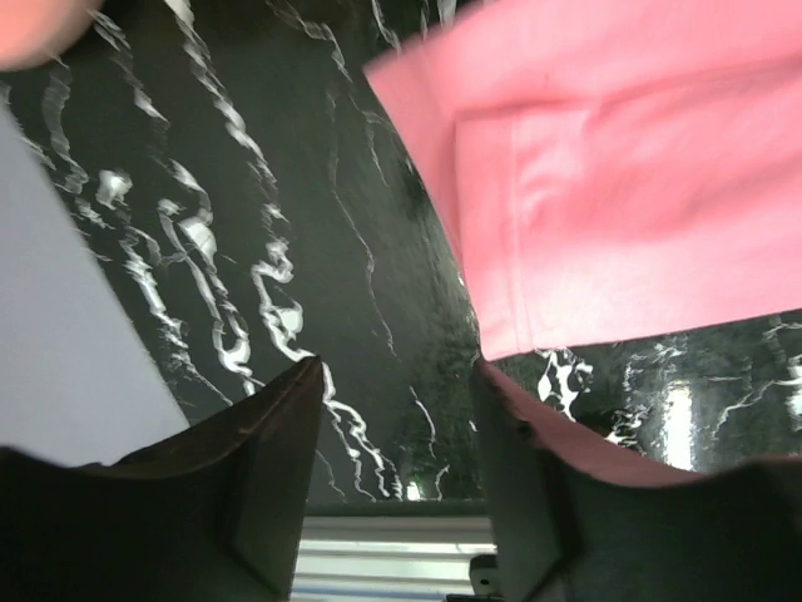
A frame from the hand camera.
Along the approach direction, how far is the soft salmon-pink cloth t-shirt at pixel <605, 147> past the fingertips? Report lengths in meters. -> Around 0.074 m.
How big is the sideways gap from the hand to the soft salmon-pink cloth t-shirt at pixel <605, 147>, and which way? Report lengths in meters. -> Right 0.074 m.
